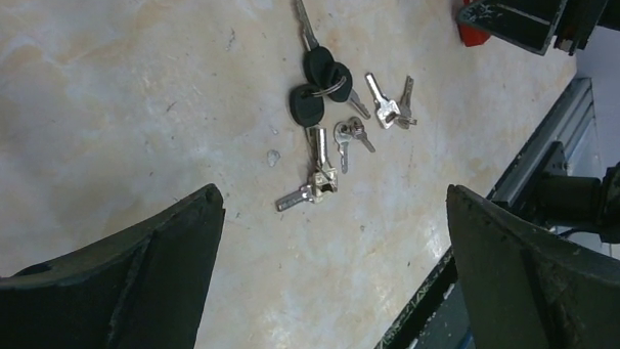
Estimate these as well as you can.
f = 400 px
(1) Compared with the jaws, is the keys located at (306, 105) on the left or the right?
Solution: left
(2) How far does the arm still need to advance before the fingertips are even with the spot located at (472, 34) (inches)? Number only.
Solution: 8.9
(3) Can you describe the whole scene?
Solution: Several keys, some with black heads, lie in small groups on a pale, marbled beige surface. Two dark gripper fingers reach in from the lower left and right. At the upper right there is a small red object and some black equipment near the surface's edge.
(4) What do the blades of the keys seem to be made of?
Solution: They seem to be made of metal.
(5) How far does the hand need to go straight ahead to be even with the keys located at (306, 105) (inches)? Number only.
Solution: 3.2
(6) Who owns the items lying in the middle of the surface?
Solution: Can't tell from the photo.
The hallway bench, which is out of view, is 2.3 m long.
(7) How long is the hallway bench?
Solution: 2.3 m
